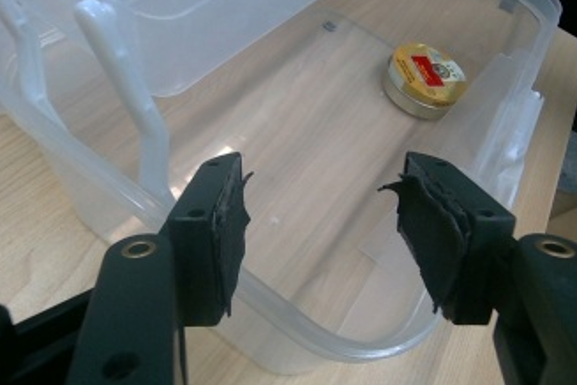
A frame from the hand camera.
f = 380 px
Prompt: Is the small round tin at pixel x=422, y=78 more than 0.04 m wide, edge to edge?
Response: yes

